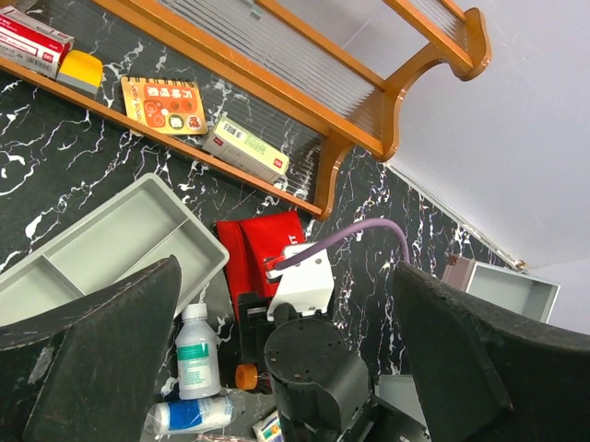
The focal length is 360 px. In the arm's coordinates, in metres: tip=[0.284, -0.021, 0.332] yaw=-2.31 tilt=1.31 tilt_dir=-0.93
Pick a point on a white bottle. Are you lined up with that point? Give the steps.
White bottle: pixel (195, 340)
Spot straight below the gripper: (123, 329)
Gap right in the image ≈ 0.067 m
Gap up in the image ≈ -0.010 m
Image right, in the arm's axes = (cos(yaw), sin(yaw)) = (cos(-2.31), sin(-2.31)) = (-0.674, -0.739)
Image up, in the arm's axes = (-sin(yaw), cos(yaw)) = (0.739, -0.674)
Move = gap right × image right + gap up × image up = 0.067 × (-0.674, -0.739) + (-0.010) × (0.739, -0.674) = (-0.053, -0.043) m
Target = tip + move = (0.284, -0.021) + (-0.053, -0.043) = (0.231, -0.064) m
Distance to move = √((-0.053)² + (-0.043)²) = 0.068 m
Lined up (within 0.02 m)? 0.068 ≥ 0.02, so no
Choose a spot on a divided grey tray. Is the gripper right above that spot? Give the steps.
Divided grey tray: pixel (144, 226)
Spot straight below the gripper: (123, 329)
Gap right in the image ≈ 0.003 m
Gap up in the image ≈ 0.122 m
Image right, in the arm's axes = (cos(yaw), sin(yaw)) = (cos(-2.31), sin(-2.31)) = (-0.674, -0.739)
Image up, in the arm's axes = (-sin(yaw), cos(yaw)) = (0.739, -0.674)
Move = gap right × image right + gap up × image up = 0.003 × (-0.674, -0.739) + 0.122 × (0.739, -0.674) = (0.088, -0.084) m
Target = tip + move = (0.284, -0.021) + (0.088, -0.084) = (0.372, -0.105) m
Distance to move = √(0.088² + (-0.084)²) = 0.122 m
Lined up (within 0.02 m)? 0.122 ≥ 0.02, so no
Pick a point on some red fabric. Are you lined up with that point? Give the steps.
Red fabric: pixel (254, 239)
Spot straight below the gripper: (123, 329)
Gap right in the image ≈ 0.140 m
Gap up in the image ≈ 0.122 m
Image right, in the arm's axes = (cos(yaw), sin(yaw)) = (cos(-2.31), sin(-2.31)) = (-0.674, -0.739)
Image up, in the arm's axes = (-sin(yaw), cos(yaw)) = (0.739, -0.674)
Move = gap right × image right + gap up × image up = 0.140 × (-0.674, -0.739) + 0.122 × (0.739, -0.674) = (-0.004, -0.186) m
Target = tip + move = (0.284, -0.021) + (-0.004, -0.186) = (0.280, -0.207) m
Distance to move = √((-0.004)² + (-0.186)²) = 0.186 m
Lined up (within 0.02 m)? 0.186 ≥ 0.02, so no
